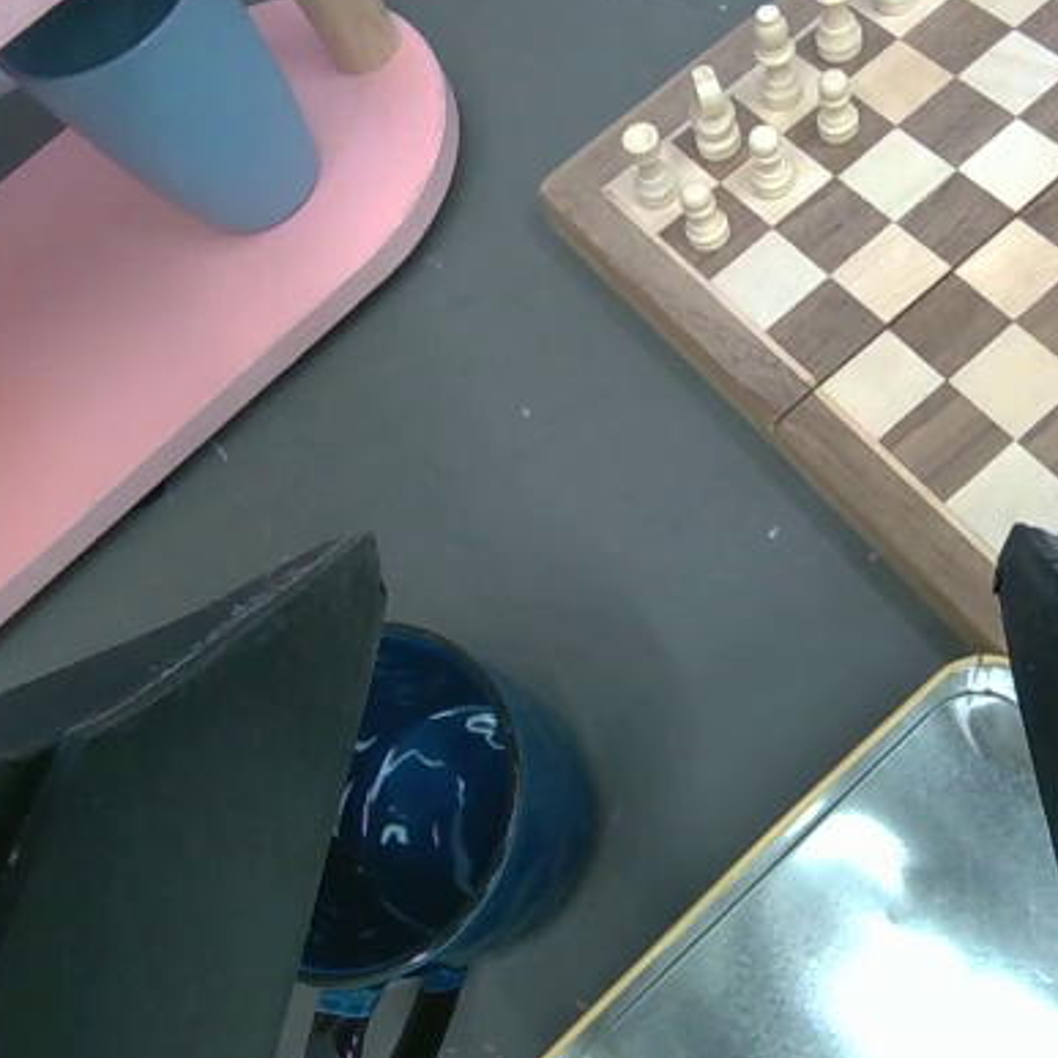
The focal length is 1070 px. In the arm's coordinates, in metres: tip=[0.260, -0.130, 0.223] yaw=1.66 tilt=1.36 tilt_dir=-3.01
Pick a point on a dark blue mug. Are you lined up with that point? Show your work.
Dark blue mug: pixel (466, 824)
Going straight down, the gripper lands at: (826, 792)
Offset right in the image ≈ -0.115 m
Offset up in the image ≈ -0.007 m
Image right, in the arm's axes = (cos(yaw), sin(yaw)) = (cos(1.66), sin(1.66)) = (-0.089, 0.996)
Image up, in the arm's axes = (-sin(yaw), cos(yaw)) = (-0.996, -0.089)
Move = offset right × image right + offset up × image up = -0.115 × (-0.089, 0.996) + (-0.007) × (-0.996, -0.089) = (0.017, -0.114) m
Goal = tip + move = (0.260, -0.130) + (0.017, -0.114) = (0.277, -0.244) m
Length of the move = √(0.017² + (-0.114)²) = 0.115 m
Lined up (within 0.02 m)? 0.115 ≥ 0.02, so no
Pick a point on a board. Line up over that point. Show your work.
Board: pixel (1021, 304)
Going straight down, the gripper lands at: (826, 792)
Offset right in the image ≈ 0.076 m
Offset up in the image ≈ 0.147 m
Image right, in the arm's axes = (cos(yaw), sin(yaw)) = (cos(1.66), sin(1.66)) = (-0.089, 0.996)
Image up, in the arm's axes = (-sin(yaw), cos(yaw)) = (-0.996, -0.089)
Move = offset right × image right + offset up × image up = 0.076 × (-0.089, 0.996) + 0.147 × (-0.996, -0.089) = (-0.153, 0.063) m
Goal = tip + move = (0.260, -0.130) + (-0.153, 0.063) = (0.107, -0.067) m
Length of the move = √((-0.153)² + 0.063²) = 0.165 m
Already lined up (within 0.02 m)? 0.165 ≥ 0.02, so no
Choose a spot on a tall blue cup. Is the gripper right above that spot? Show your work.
Tall blue cup: pixel (151, 58)
Going straight down, the gripper lands at: (826, 792)
Offset right in the image ≈ -0.190 m
Offset up in the image ≈ 0.210 m
Image right, in the arm's axes = (cos(yaw), sin(yaw)) = (cos(1.66), sin(1.66)) = (-0.089, 0.996)
Image up, in the arm's axes = (-sin(yaw), cos(yaw)) = (-0.996, -0.089)
Move = offset right × image right + offset up × image up = -0.190 × (-0.089, 0.996) + 0.210 × (-0.996, -0.089) = (-0.192, -0.208) m
Goal = tip + move = (0.260, -0.130) + (-0.192, -0.208) = (0.068, -0.338) m
Length of the move = √((-0.192)² + (-0.208)²) = 0.283 m
Lined up (within 0.02 m)? 0.283 ≥ 0.02, so no
